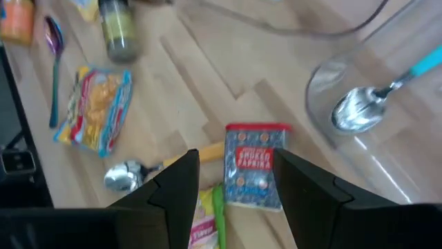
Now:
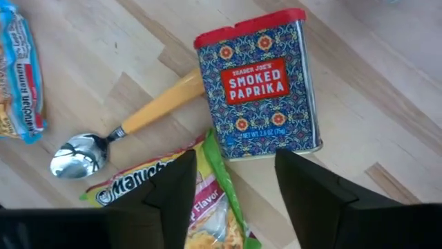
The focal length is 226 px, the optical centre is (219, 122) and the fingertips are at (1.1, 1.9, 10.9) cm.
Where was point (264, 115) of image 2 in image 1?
[255, 179]
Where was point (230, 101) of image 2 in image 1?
[237, 165]
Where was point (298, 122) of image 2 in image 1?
[274, 189]
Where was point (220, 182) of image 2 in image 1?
[216, 222]
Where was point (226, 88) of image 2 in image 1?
[237, 157]
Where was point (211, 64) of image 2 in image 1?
[232, 141]
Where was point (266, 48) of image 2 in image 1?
[264, 140]
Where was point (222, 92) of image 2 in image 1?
[233, 158]
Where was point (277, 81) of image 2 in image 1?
[267, 161]
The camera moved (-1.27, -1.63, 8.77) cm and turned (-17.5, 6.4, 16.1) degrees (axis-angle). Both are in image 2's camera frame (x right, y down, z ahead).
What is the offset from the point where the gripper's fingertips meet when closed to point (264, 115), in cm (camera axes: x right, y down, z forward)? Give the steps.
Match in image 1: (255, 179)
Lens distortion: small
Corrected for the turn = (255, 179) rotated by (17.5, -6.4, -16.1) degrees = (233, 101)
Parallax in x = 233 - 264 = -31 px
Pixels from centre = 233 - 219 = 14 px
Depth = (focal length * move right - pixels from centre * move ahead) / parallax = (226 * (-1.27) - 14 * 8.77) / (-31) = (-287.02 - 122.78) / (-31) = -409.8 / (-31) = 13.2 cm
Right of the camera = (x - centre x) * depth / focal length = (264 - 219) * 13.2 / 226 = 2.6 cm
Down from the camera = (y - centre y) * depth / focal length = (115 - 122) * 13.2 / 226 = -0.4 cm
Offset = (right, down, depth) - fingertips = (2.6, -0.4, 13.2) - (1.1, 1.9, 10.9) = (1.5, -2.3, 2.3) cm
Is that point where the fingertips would close? no
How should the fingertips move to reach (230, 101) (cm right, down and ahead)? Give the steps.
Match in image 1: (237, 165)
Lens distortion: small
Corrected for the turn = (237, 165) rotated by (17.5, -6.4, -16.1) degrees = (213, 93)
Parallax in x = 213 - 230 = -17 px
Pixels from centre = 213 - 219 = -6 px
Depth = (focal length * move right - pixels from centre * move ahead) / parallax = (226 * (-1.27) - (-6) * 8.77) / (-17) = (-287.02 - (-52.62)) / (-17) = -234.4 / (-17) = 13.8 cm
Right of the camera = (x - centre x) * depth / focal length = (230 - 219) * 13.8 / 226 = 0.7 cm
Down from the camera = (y - centre y) * depth / focal length = (101 - 122) * 13.8 / 226 = -1.3 cm
Offset = (right, down, depth) - fingertips = (0.7, -1.3, 13.8) - (1.1, 1.9, 10.9) = (-0.4, -3.2, 2.9) cm
Is that point where the fingertips would close? no
